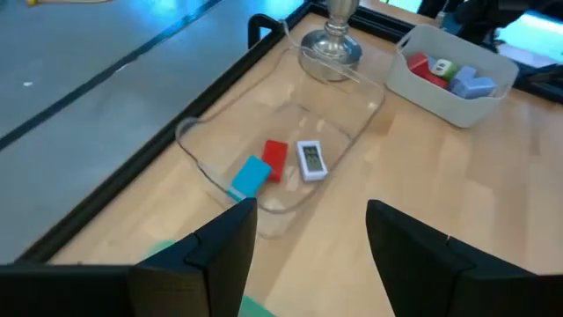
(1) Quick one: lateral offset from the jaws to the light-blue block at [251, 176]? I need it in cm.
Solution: left: 5.6 cm
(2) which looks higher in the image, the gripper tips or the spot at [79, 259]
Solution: the gripper tips
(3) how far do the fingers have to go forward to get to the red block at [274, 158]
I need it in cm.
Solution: roughly 29.9 cm
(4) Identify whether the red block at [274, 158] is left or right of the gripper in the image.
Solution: left
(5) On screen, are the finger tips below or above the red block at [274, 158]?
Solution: below
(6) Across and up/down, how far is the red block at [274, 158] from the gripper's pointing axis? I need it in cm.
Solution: left: 2.5 cm / down: 8.4 cm
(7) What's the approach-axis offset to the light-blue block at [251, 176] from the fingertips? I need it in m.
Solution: roughly 0.263 m
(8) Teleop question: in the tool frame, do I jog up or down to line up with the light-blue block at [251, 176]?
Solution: down
